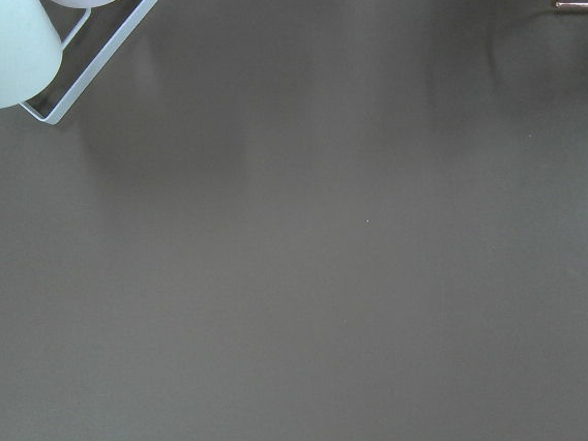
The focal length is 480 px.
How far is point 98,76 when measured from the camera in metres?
0.351

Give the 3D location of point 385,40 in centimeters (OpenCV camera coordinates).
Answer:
(6.6, -13.0, 34.9)

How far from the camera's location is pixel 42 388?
351 mm

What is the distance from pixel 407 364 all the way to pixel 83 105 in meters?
0.303

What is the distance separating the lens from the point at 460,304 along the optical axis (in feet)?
1.142

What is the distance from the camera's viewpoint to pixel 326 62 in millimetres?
349

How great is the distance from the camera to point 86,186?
0.351 metres

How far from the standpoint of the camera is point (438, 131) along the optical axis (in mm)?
348

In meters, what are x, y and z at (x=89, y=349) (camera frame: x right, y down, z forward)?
(-0.150, 0.095, 0.350)

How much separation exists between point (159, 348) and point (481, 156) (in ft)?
0.888

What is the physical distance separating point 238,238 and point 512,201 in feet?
0.651

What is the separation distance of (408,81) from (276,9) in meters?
0.109

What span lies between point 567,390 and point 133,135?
0.363 metres

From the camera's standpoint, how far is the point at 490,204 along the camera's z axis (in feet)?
1.142

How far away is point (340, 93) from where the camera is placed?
34.9cm

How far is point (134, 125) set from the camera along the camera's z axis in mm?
351

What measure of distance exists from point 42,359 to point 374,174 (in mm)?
278

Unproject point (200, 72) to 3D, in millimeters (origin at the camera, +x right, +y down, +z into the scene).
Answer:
(-69, -108, 350)
